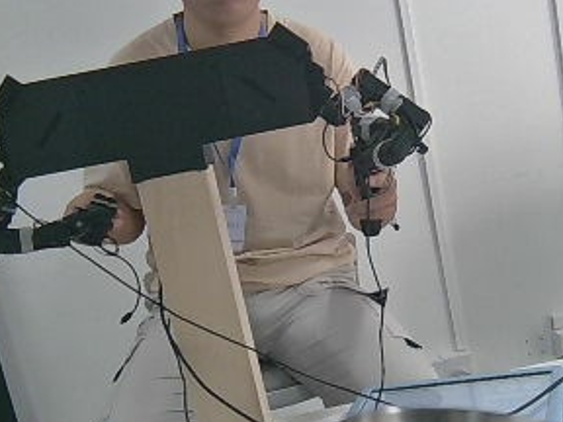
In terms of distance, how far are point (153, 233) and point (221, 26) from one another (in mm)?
657

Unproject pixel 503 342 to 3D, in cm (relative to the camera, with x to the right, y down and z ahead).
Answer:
(66.2, 39.2, 265.3)

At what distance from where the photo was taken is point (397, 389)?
4.195 ft

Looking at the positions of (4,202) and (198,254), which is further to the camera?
(4,202)

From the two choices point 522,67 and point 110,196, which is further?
point 522,67

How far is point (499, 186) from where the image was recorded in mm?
2592

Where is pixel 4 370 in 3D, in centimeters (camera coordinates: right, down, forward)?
(-76.0, 44.1, 254.6)

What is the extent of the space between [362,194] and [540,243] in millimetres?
1448

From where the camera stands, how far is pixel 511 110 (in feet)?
8.409

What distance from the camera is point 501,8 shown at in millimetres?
2527

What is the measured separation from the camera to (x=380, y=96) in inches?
49.48

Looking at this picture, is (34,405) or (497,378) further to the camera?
(34,405)

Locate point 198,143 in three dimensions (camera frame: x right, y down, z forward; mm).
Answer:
(-107, -87, 1217)

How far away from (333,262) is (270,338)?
0.637ft

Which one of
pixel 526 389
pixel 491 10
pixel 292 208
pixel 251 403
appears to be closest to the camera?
pixel 526 389

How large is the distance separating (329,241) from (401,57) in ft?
3.129

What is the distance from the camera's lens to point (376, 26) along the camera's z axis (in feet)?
8.289

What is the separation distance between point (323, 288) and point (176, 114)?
57.7cm

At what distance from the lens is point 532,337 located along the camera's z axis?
265.1 cm

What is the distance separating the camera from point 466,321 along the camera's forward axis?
2.645 metres

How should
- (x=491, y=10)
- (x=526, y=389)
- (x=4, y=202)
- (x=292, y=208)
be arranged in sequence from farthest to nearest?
(x=491, y=10) > (x=292, y=208) > (x=4, y=202) > (x=526, y=389)

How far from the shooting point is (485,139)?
2.575m

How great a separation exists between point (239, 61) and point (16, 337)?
63.35 inches
